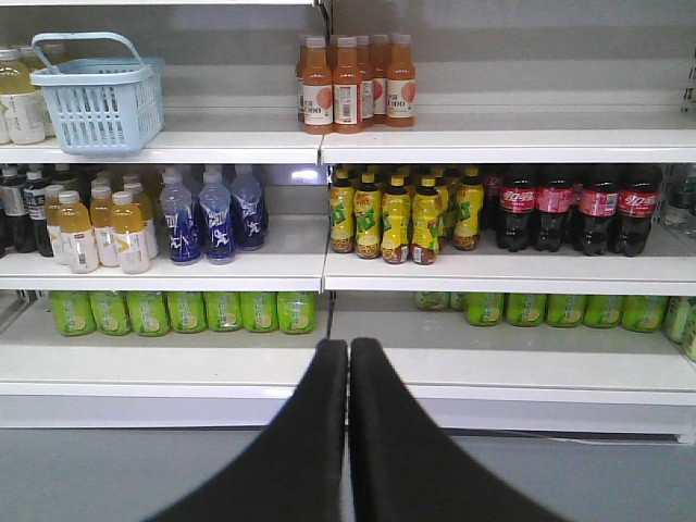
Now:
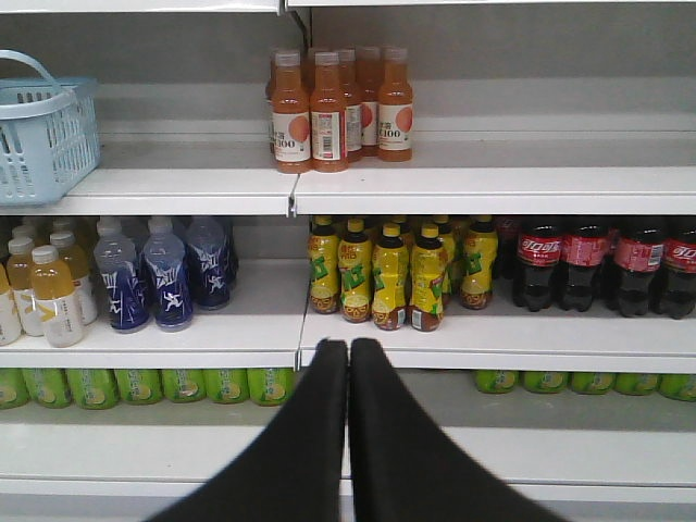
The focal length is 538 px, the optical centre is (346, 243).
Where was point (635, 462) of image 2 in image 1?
[596, 374]
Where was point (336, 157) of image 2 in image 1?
[353, 121]
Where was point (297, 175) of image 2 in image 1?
[322, 136]
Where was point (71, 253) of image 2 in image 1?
[140, 200]
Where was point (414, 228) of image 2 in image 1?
[416, 182]
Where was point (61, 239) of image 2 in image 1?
[133, 188]
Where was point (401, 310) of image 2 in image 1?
[405, 247]
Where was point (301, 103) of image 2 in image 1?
[326, 78]
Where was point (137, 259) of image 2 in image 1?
[192, 206]
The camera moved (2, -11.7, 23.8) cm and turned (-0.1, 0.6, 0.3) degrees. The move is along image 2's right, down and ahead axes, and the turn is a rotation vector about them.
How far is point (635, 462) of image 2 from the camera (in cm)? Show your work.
In image 1: (596, 374)
Lens distortion: small
Without the rotation = (596, 374) rotated by (0.1, -0.6, -0.3) degrees = (590, 371)
Disparity in y = 371 - 462 = -91 px
Pixels from centre = 371 - 243 = 128 px
Depth = (focal length · move down - pixels from centre · move ahead) / disparity = (538 · (-11.7) - 128 · 23.8) / (-91) = (-6294.6 - 3046.4) / (-91) = -9341 / (-91) = 102.6 cm
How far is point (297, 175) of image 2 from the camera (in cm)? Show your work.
In image 1: (322, 136)
Lens distortion: small
Without the rotation = (322, 136) rotated by (0.1, -0.6, -0.3) degrees = (316, 135)
Disparity in y = 135 - 175 = -40 px
Pixels from centre = 135 - 243 = -108 px
Depth = (focal length · move down - pixels from centre · move ahead) / disparity = (538 · (-11.7) - (-108) · 23.8) / (-40) = (-6294.6 - (-2570.4)) / (-40) = -3724.2 / (-40) = 93.1 cm
